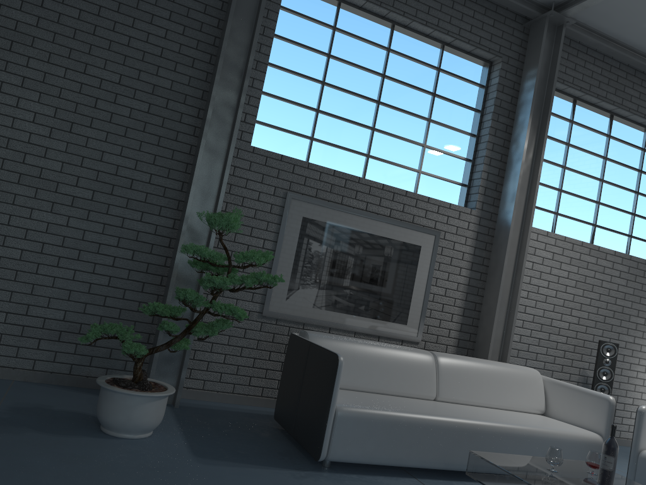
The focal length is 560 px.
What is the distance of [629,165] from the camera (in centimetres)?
622

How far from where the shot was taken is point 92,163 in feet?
13.0

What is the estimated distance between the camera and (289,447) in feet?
11.5

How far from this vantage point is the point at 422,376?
13.4ft

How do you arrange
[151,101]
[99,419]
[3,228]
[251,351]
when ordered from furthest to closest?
[251,351] > [151,101] > [3,228] > [99,419]

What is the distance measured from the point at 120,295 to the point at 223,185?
109cm

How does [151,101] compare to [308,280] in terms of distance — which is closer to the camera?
[151,101]

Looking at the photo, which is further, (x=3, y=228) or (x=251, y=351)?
(x=251, y=351)

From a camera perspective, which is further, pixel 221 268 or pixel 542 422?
pixel 542 422

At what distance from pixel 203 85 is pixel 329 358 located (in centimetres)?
232

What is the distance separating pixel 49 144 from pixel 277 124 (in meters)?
1.75

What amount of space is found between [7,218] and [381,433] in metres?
2.82

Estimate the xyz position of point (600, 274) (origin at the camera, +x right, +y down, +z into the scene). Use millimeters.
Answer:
(2881, 331, 5813)

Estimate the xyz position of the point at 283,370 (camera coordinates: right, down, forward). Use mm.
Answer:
(-277, 896, 3924)

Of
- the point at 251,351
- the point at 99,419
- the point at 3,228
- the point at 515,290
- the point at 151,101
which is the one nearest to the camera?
the point at 99,419

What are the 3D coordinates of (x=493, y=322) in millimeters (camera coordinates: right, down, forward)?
(1501, 705, 4940)

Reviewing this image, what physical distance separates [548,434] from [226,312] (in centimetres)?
233

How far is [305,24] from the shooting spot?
4.79 metres

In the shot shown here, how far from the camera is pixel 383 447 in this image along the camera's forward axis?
328 cm

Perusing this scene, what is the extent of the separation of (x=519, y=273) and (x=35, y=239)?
396 centimetres

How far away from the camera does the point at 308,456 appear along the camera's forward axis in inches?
134

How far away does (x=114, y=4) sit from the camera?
402 centimetres

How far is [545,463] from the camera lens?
311 centimetres
